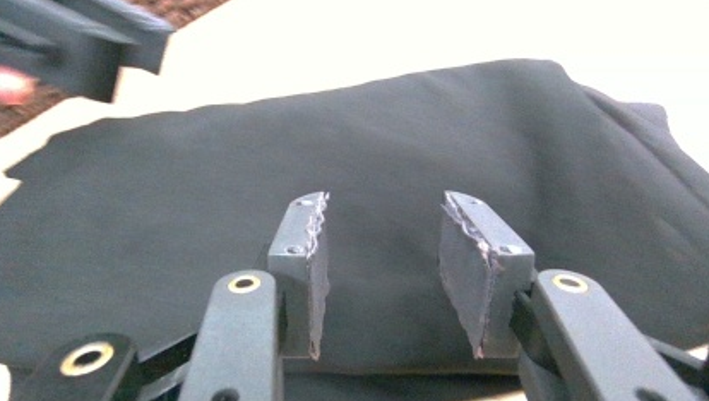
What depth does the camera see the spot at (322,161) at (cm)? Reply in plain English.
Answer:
The spot at (322,161) appears at a camera distance of 19.6 centimeters.
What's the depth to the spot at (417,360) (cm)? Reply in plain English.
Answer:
In camera coordinates, the spot at (417,360) has a depth of 10.5 centimeters.
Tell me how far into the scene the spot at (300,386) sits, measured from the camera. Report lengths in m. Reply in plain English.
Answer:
From where the picture was taken, the spot at (300,386) is about 0.131 meters away.
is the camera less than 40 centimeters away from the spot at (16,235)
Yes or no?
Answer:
Yes.
